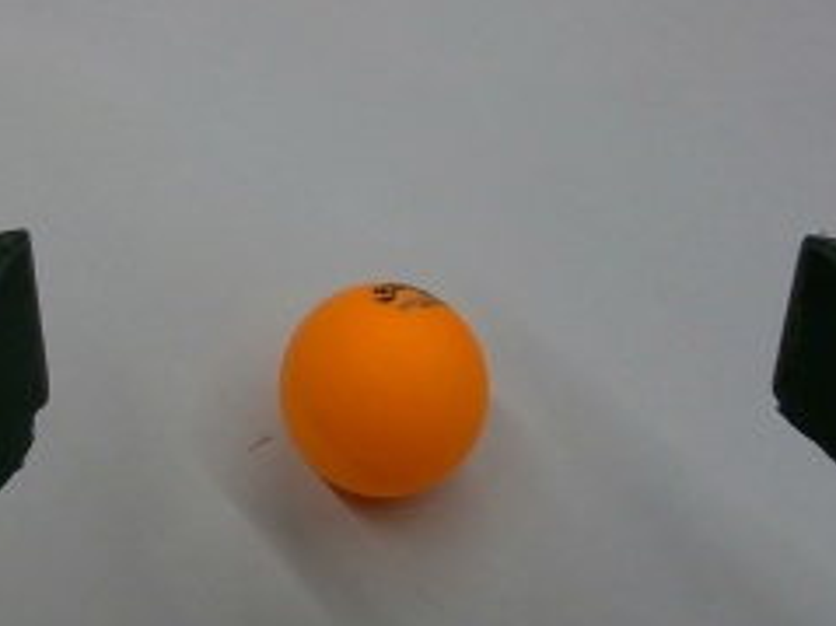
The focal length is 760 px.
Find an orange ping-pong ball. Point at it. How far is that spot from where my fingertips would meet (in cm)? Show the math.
Where the fingertips would meet: at (405, 256), depth ≈ 11.2 cm
Orange ping-pong ball: at (386, 379), depth ≈ 12.8 cm
Ahead = object depth - fingertip depth = 12.8 - 11.2 = 1.6 cm
Right of the fingertips ≈ -0.2 cm
Down from the fingertips ≈ 2.2 cm
Distance = sqrt(ahead^2 + right^2 + down^2) = sqrt(1.6^2 + (-0.2)^2 + 2.2^2) = 2.7 cm
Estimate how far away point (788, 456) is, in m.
0.169
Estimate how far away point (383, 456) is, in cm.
13.0
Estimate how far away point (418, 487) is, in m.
0.137
